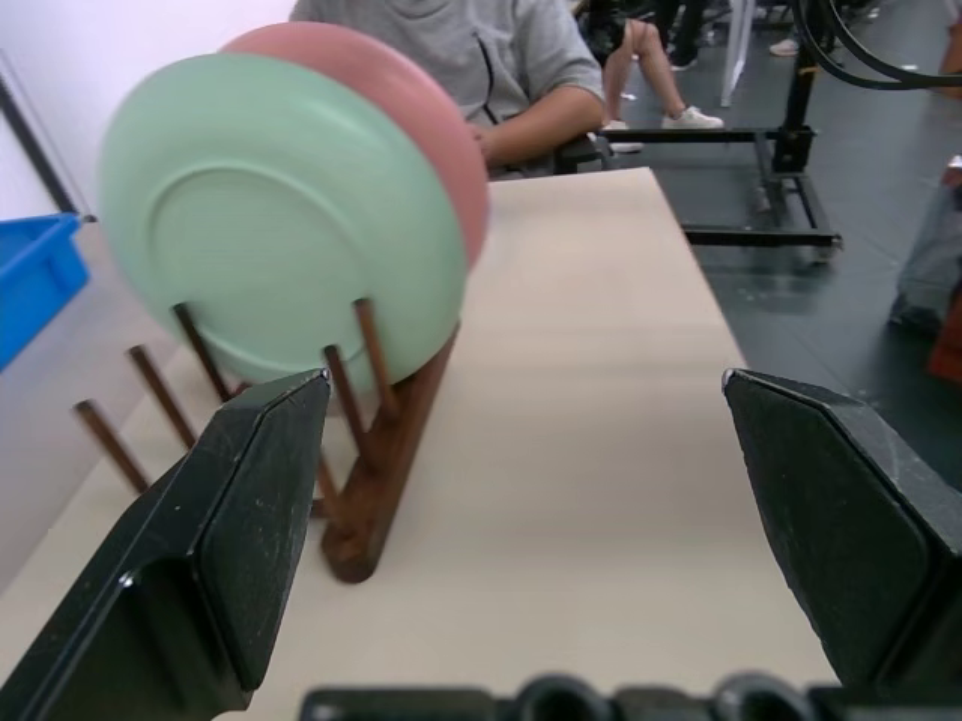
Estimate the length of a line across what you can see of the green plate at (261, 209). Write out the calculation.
True span ≈ 18.7 cm
Edge pixels: (119, 111), (445, 337)
Span in pixels = sqrt((445 - 119)^2 + (337 - 111)^2) = 397 px
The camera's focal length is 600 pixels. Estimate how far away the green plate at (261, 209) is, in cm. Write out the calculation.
Distance = focal length * true span / span in pixels = 600 * 18.7 / 397 = 28.3 cm
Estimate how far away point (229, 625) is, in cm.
6.4
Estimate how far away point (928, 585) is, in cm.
6.0
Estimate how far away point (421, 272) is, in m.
0.29
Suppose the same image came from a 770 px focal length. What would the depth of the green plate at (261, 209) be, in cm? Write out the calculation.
Distance = focal length * true span / span in pixels = 770 * 18.7 / 397 = 36.3 cm
